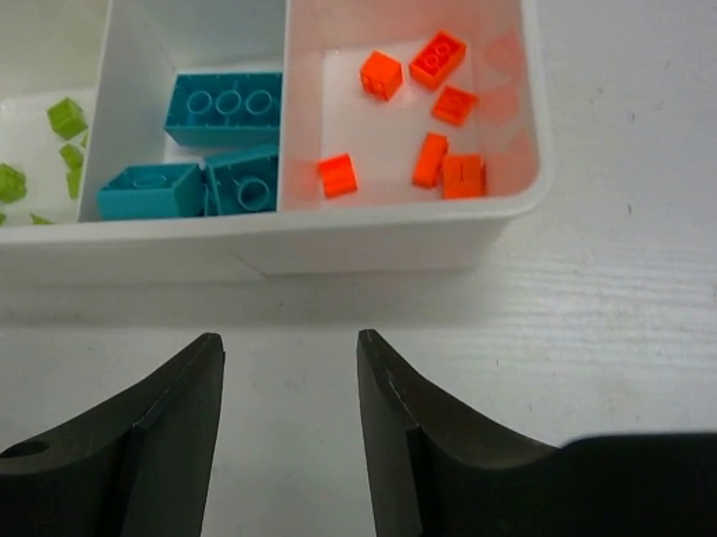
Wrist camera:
Which is positioned farther from the gripper's fingertips, the lime green lego at pixel (6,184) or the orange-red lego at pixel (381,71)? -> the lime green lego
Ignoring horizontal offset, is the orange-red lego at pixel (381,71) down or up from the orange brick at pixel (427,172) in the frame? -> up
In this image, should the gripper shift left or right to widen the gap between itself and the orange brick at pixel (427,172)? -> left
